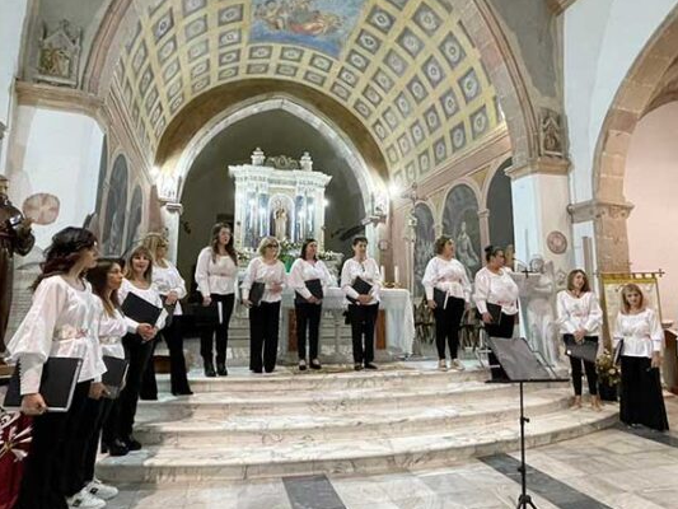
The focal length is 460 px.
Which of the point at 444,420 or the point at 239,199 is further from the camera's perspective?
the point at 239,199

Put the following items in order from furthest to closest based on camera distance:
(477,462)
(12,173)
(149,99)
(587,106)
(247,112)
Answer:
1. (247,112)
2. (149,99)
3. (587,106)
4. (12,173)
5. (477,462)

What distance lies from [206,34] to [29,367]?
32.5 feet

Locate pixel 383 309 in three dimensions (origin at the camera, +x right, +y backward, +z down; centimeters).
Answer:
(73, -745, 90)

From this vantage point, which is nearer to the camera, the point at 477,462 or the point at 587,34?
the point at 477,462

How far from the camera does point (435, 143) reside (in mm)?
11618

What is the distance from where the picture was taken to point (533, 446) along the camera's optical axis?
3863mm

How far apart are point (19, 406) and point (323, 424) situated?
230cm

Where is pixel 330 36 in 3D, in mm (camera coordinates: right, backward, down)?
(-184, -11310, -5184)

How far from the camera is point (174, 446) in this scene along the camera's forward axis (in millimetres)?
3604

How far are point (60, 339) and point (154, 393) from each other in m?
2.19

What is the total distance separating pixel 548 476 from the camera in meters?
3.11

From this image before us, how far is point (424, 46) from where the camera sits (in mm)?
10049

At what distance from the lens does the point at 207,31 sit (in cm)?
1029

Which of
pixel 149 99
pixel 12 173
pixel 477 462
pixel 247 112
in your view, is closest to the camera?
pixel 477 462

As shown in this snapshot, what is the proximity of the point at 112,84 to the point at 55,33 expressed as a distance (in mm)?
1766

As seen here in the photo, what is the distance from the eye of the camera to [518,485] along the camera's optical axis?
2938 millimetres

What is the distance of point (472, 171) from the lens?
1034 centimetres

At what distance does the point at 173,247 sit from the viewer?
12.4 metres

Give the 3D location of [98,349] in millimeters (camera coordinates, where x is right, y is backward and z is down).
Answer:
(-1249, -2481, 498)

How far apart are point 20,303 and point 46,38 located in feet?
10.4

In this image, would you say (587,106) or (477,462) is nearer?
(477,462)

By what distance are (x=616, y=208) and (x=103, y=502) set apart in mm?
7264
